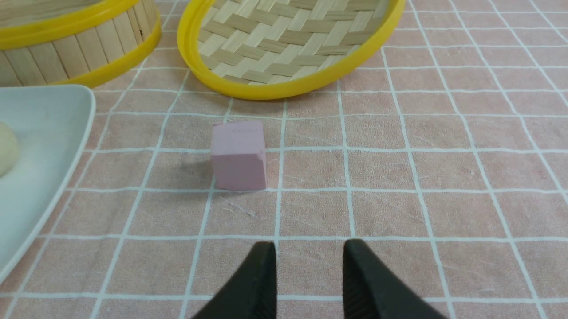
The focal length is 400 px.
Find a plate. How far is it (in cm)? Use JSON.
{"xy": [46, 112], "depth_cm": 33.8}
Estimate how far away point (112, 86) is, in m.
0.382
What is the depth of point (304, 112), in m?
0.346
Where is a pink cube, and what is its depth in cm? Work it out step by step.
Pixel: (237, 136)
Opposite edges: (236, 122), (240, 190)
Apparent size = √((240 − 236)² + (190 − 122)²) = 68 px
Physical size ≈ 4.8 cm
Distance from the camera = focal length × physical size ÷ apparent size = 400 × 4.8 ÷ 68 = 28.2 cm
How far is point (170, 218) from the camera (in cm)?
26.9
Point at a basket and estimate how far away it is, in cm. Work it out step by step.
Pixel: (267, 49)
Opposite edges: (179, 49), (377, 49)
Apparent size = 377 − 179 = 198 px
Physical size ≈ 19.2 cm
Distance from the camera = focal length × physical size ÷ apparent size = 400 × 19.2 ÷ 198 = 38.8 cm
